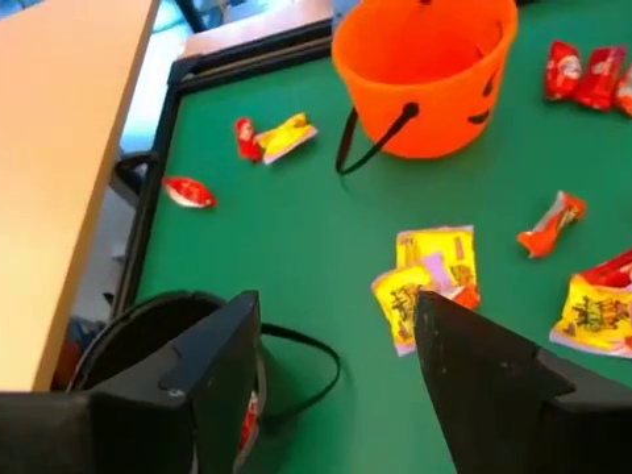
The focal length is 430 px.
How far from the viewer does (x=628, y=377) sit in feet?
1.172

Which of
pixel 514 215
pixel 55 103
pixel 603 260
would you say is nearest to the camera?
pixel 603 260

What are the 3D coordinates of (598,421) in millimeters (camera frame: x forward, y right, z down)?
(51, 32, 21)

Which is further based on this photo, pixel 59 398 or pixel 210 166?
pixel 210 166

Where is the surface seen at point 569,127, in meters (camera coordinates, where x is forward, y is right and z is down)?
(0.487, 0.278, -0.121)

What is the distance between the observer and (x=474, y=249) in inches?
17.49

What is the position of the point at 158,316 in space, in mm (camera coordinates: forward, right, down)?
(374, -142, 72)

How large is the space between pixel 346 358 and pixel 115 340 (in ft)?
0.717

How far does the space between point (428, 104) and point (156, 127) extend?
0.458 m

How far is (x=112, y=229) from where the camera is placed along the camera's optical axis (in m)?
0.637

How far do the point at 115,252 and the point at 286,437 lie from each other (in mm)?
381

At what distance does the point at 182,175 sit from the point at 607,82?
538mm

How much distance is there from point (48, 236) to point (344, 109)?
475 millimetres

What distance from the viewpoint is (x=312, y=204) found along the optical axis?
52.9cm

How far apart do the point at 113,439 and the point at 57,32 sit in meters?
1.205

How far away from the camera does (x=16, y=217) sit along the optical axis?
2.153ft

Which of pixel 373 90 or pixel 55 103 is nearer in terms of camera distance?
pixel 373 90

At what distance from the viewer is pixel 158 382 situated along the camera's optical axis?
0.061m

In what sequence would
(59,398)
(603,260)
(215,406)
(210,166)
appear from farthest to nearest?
(210,166), (603,260), (215,406), (59,398)

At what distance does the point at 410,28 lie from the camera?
0.511 meters

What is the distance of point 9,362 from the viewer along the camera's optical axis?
1.678 feet

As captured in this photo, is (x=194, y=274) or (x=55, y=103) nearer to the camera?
(x=194, y=274)

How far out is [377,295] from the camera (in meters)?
0.434
